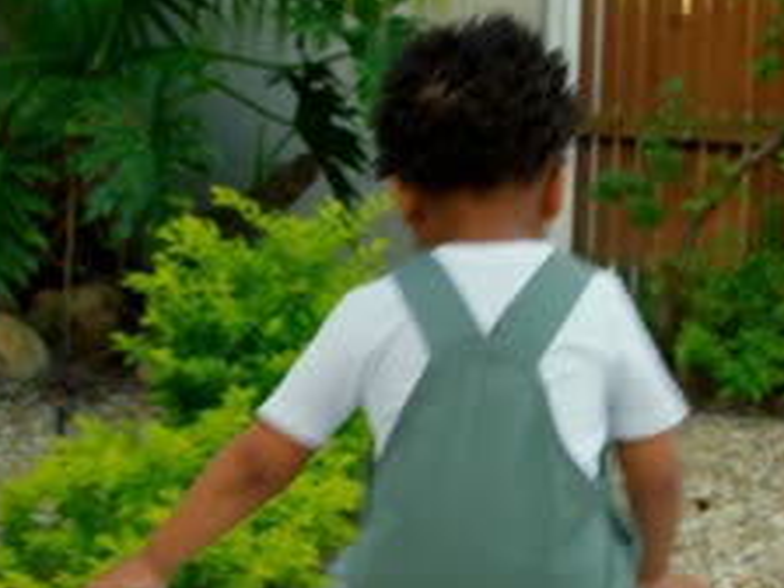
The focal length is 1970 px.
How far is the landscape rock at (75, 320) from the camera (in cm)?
725.0
